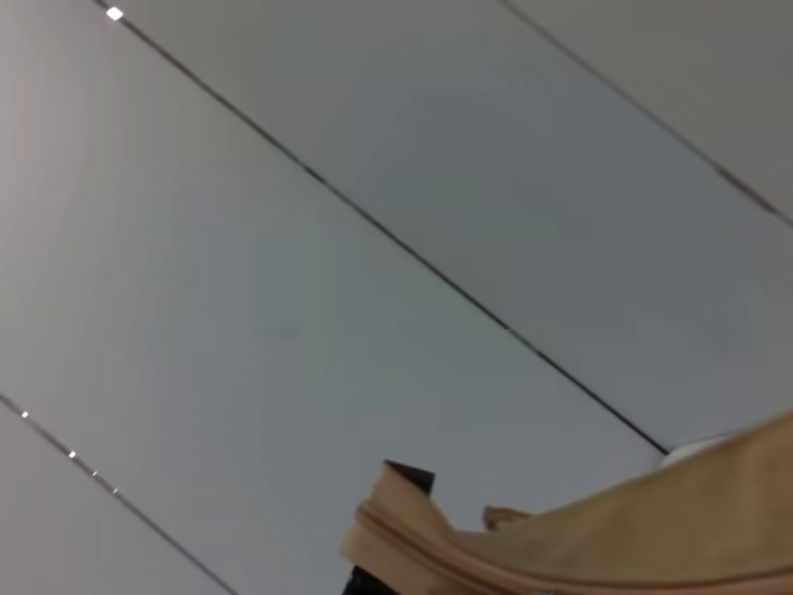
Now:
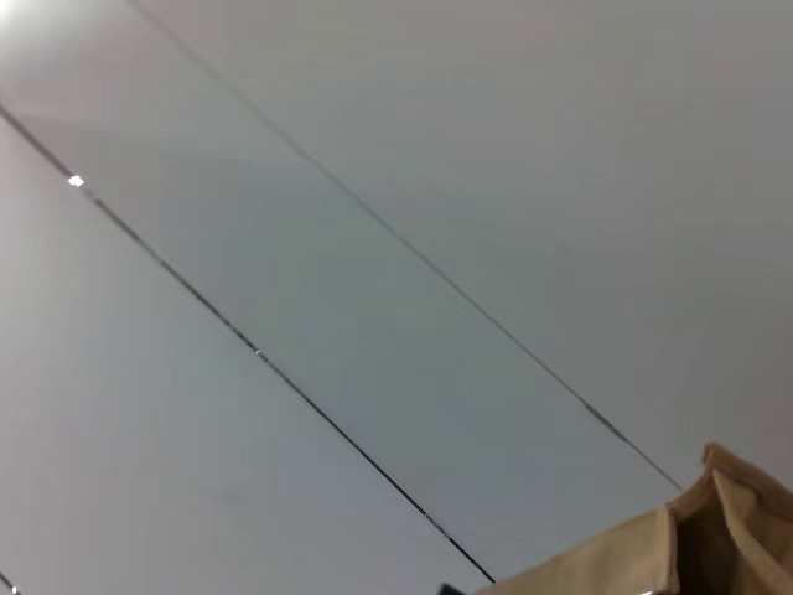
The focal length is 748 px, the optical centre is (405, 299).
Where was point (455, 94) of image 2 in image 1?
out of view
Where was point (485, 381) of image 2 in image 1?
[573, 158]
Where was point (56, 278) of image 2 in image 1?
[54, 97]
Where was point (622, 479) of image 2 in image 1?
[765, 264]
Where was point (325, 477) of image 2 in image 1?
[390, 298]
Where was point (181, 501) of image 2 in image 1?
[233, 336]
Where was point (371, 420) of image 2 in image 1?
[436, 228]
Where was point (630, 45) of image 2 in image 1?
out of view
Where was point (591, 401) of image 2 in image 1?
[724, 164]
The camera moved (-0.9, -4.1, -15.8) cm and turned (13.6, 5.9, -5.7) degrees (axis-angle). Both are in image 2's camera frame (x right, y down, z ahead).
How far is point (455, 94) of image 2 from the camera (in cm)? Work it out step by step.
Match in image 1: out of view, so can't triangulate
Depth by eye ≈ 61.4 cm
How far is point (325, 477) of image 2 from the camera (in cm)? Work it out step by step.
Match in image 1: (390, 298)
Lens distortion: small
Without the rotation = (390, 298) rotated by (-13.6, -5.9, 5.7) degrees = (302, 474)
Shift in x = 302 - 325 = -23 px
Pixels from centre = 302 - 405 = -103 px
Depth = (focal length * move right - pixels from centre * move ahead) / shift = (748 * (-0.9) - (-103) * (-15.8)) / (-23) = (-673.2 - 1627.4) / (-23) = -2300.6 / (-23) = 100.0 cm
